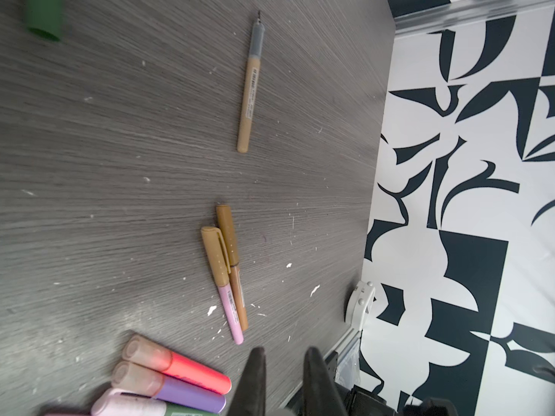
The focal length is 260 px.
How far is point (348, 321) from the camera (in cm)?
59.6
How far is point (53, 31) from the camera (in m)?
0.120
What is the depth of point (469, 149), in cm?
60.1
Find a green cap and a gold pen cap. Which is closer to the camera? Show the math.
Green cap: pixel (43, 18), depth ≈ 11.7 cm
Gold pen cap: pixel (213, 240), depth ≈ 22.5 cm
Comparison: 11.7 < 22.5
Answer: green cap
